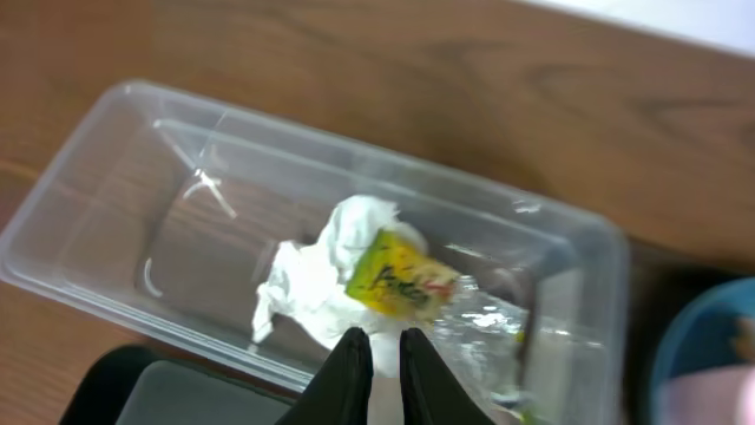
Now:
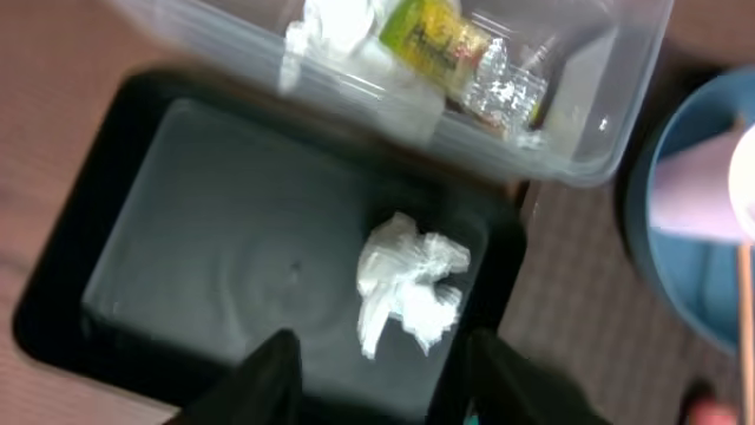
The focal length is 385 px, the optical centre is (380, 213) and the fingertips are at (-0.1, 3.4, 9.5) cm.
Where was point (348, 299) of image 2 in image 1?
out of view
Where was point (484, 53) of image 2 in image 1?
[454, 289]
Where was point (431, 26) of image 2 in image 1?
[398, 268]
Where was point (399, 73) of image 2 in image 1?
[368, 320]
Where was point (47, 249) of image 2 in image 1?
out of view
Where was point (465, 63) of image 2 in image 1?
[437, 298]
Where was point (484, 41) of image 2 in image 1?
[453, 277]
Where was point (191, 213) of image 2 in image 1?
out of view
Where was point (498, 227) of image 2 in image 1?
out of view
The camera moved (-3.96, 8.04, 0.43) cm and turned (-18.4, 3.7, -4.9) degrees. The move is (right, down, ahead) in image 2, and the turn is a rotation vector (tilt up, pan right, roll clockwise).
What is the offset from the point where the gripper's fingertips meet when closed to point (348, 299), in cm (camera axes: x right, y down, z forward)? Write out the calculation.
Same point in image 1: out of view, so can't triangulate
Estimated depth ≈ 27.1 cm
Right of the camera = (x − centre x) × depth / focal length = (348 − 380) × 27.1 / 385 = -2.3 cm
Down from the camera = (y − centre y) × depth / focal length = (299 − 213) × 27.1 / 385 = 6.1 cm
Offset = (right, down, depth) − fingertips = (-2.3, 6.1, 27.1) − (-0.1, 3.4, 9.5) = (-2.2, 2.7, 17.6) cm
Between the fingers? no
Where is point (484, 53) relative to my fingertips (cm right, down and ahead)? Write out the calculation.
Same point in image 1: (454, 289)
Lens distortion: small
Corrected for the turn = (454, 289) rotated by (18.4, -3.7, 4.9) degrees = (426, 169)
Disparity in y = 169 − 53 = 116 px
Pixels from centre = 169 − 213 = -44 px
Depth = (focal length × move down − pixels from centre × move ahead) / disparity = (385 × 8.04 − (-44) × 0.43) / 116 = (3095.4 − (-18.92)) / 116 = 3114.32 / 116 = 26.8 cm
Right of the camera = (x − centre x) × depth / focal length = (484 − 380) × 26.8 / 385 = 7.2 cm
Down from the camera = (y − centre y) × depth / focal length = (53 − 213) × 26.8 / 385 = -11.1 cm
Offset = (right, down, depth) − fingertips = (7.2, -11.1, 26.8) − (-0.1, 3.4, 9.5) = (7.3, -14.5, 17.3) cm
Between the fingers? no
